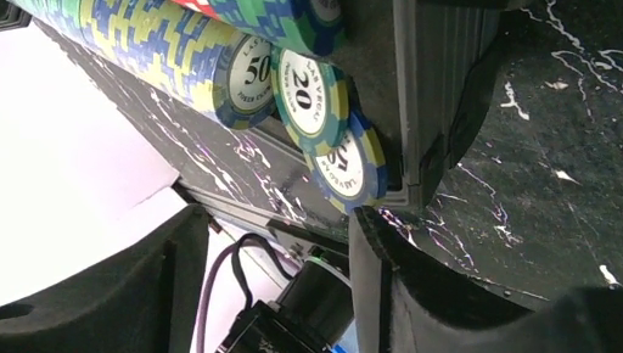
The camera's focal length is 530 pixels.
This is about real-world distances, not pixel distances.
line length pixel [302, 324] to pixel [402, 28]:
14.0 inches
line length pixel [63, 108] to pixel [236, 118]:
19.8 inches
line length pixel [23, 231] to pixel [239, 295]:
11.7 inches
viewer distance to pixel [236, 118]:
6.4 inches
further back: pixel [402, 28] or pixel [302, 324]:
Pixel [302, 324]
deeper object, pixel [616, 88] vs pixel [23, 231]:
Pixel [23, 231]
